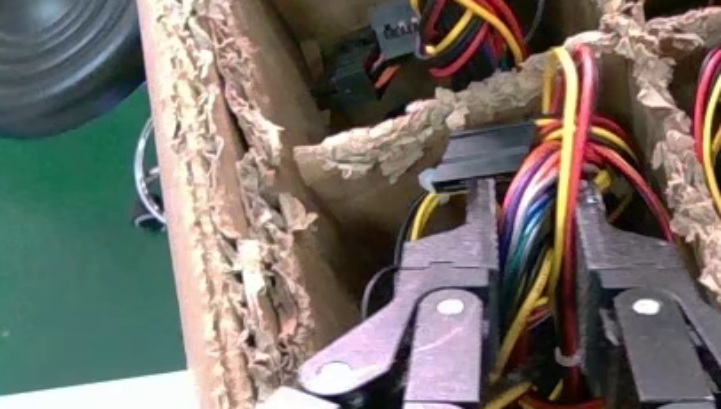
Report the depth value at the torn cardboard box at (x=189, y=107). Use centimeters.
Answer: 18.8cm.
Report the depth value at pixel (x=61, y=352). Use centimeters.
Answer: 139.6cm.
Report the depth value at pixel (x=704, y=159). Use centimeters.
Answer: 16.4cm.
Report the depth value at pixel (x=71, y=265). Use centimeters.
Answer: 144.8cm.
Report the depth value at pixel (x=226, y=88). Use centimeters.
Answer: 20.0cm.
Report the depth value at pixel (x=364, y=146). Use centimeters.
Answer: 19.1cm.
